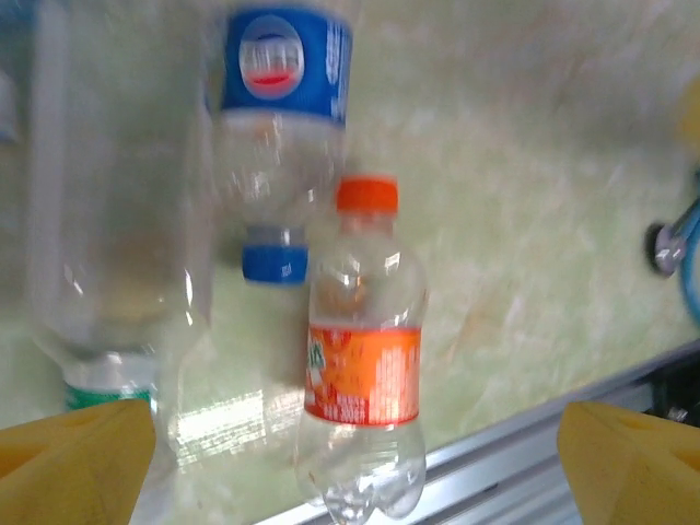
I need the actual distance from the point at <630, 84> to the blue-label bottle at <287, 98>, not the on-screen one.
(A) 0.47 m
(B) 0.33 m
(B)

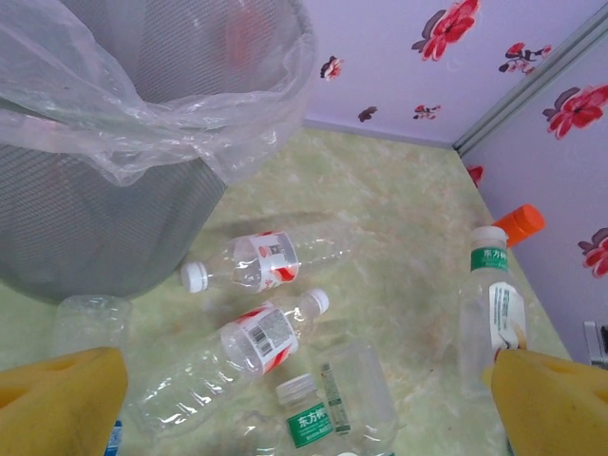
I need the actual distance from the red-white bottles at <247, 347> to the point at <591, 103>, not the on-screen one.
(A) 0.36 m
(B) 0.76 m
(B)

